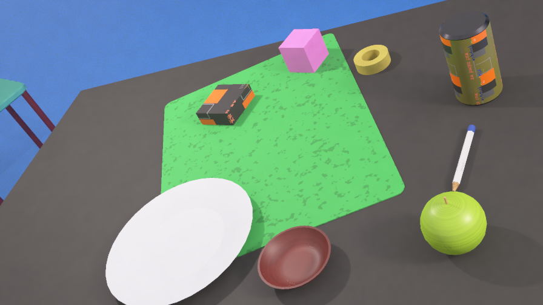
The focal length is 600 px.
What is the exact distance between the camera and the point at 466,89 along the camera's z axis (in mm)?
838

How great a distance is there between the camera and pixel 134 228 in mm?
936

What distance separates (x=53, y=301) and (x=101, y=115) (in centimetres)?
51.1

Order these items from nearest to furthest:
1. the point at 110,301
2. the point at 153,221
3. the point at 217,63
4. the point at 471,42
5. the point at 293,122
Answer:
the point at 471,42
the point at 110,301
the point at 153,221
the point at 293,122
the point at 217,63

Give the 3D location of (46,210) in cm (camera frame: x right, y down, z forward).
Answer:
(-41.8, 10.9, 110.7)

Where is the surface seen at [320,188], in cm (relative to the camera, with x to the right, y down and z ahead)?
(7.1, 5.2, 85.5)

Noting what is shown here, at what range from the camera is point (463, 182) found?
760 mm

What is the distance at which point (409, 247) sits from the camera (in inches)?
28.30

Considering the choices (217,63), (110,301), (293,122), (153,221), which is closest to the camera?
(110,301)

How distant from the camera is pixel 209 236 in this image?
2.844ft

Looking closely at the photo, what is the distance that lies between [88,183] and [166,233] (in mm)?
288

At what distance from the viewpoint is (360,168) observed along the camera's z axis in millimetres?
853

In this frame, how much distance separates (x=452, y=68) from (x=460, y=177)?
166 millimetres

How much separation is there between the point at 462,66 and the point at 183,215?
18.33 inches

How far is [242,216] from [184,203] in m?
0.130

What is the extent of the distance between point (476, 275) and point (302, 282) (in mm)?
205

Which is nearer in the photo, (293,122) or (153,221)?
(153,221)

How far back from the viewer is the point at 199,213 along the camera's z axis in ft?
3.000

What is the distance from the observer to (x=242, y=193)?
35.02 inches

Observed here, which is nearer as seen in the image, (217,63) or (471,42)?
(471,42)

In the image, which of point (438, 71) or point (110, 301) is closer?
point (110, 301)

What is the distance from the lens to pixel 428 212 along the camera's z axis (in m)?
0.666

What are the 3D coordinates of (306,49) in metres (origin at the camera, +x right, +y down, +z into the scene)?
(0.063, -0.184, 1.064)
